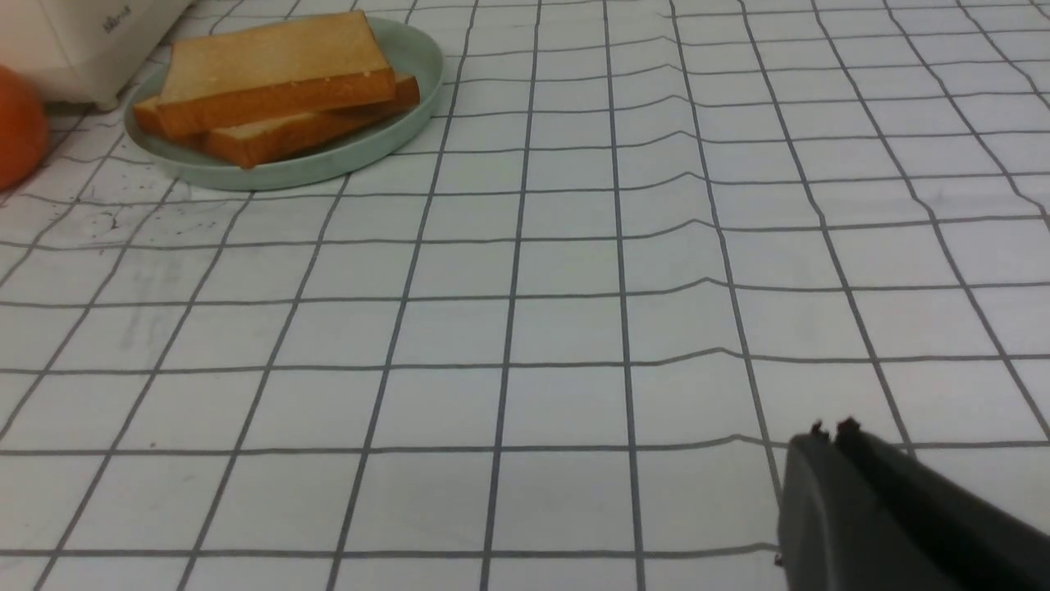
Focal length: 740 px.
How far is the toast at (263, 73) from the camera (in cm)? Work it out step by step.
Physical span ≈ 11.4 cm
Opposite edges: (160, 92), (383, 53)
Span in pixels = √((383 - 160)² + (92 - 53)²) = 226 px
Depth = focal length × physical span / span in pixels = 740 × 11.4 / 226 = 37.3 cm
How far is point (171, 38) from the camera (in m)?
0.54
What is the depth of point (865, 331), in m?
0.29
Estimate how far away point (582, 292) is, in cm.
31.9
